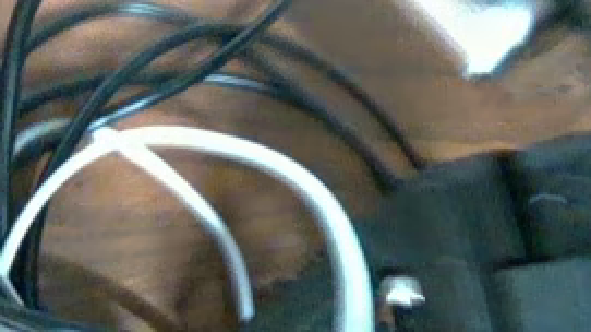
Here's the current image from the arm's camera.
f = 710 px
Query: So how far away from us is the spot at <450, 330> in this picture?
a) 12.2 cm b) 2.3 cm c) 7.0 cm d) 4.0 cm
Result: a
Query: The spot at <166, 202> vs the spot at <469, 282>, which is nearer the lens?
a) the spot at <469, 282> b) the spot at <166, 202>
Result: a
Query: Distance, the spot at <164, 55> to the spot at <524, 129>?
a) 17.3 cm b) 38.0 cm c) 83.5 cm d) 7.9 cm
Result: a
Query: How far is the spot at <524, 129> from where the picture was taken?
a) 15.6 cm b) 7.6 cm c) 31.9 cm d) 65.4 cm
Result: c
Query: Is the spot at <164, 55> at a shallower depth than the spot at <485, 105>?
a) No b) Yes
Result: b
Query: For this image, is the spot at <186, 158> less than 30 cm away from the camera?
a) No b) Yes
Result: b
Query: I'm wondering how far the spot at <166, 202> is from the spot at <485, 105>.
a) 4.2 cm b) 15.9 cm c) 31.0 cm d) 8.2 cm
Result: b
